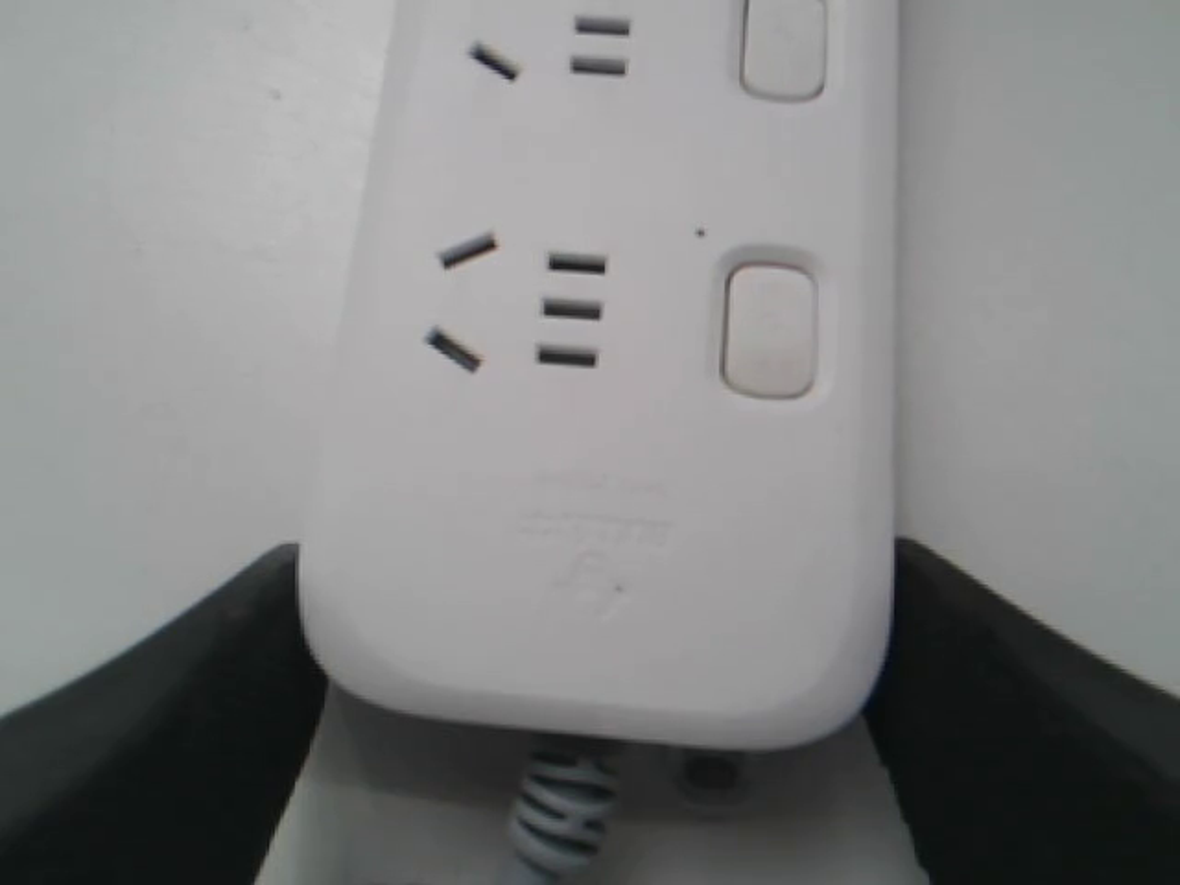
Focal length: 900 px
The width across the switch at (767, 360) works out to 1.2 cm.
